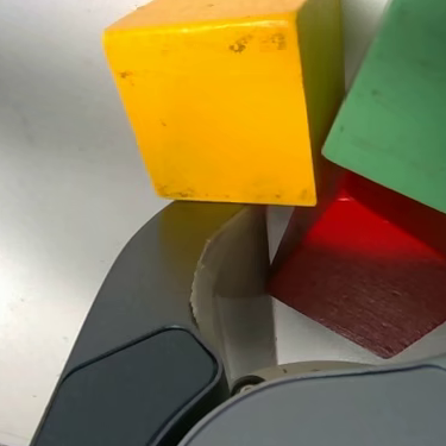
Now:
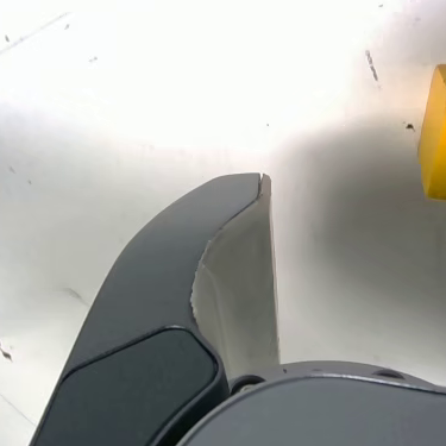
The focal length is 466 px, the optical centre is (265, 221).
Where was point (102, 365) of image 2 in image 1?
on the gripper
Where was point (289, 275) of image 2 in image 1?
[5, 180]
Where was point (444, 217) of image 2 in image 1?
hidden
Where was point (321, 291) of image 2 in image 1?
[44, 215]
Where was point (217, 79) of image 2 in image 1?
out of view
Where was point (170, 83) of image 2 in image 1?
out of view
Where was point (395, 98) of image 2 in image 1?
out of view
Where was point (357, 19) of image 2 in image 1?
out of view
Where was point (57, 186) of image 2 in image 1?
out of view
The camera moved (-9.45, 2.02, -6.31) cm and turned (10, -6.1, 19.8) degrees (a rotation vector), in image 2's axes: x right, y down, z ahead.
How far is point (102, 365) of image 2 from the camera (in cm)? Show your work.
Same point in image 1: it moves with the camera, so can't triangulate
Estimated depth ≈ 7.0 cm
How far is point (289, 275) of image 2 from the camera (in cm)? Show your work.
Same point in image 1: (5, 180)
Lens distortion: small
Corrected for the turn = (5, 180) rotated by (-10, 6.1, -19.8) degrees = (77, 339)
Disparity in x = 77 - 289 = -212 px
Pixels from centre = 77 - 265 = -188 px
Depth = (focal length · move right - pixels from centre · move ahead) / disparity = (466 · (-9.45) - (-188) · (-6.31)) / (-212) = (-4403.7 - 1186.28) / (-212) = -5589.98 / (-212) = 26.4 cm
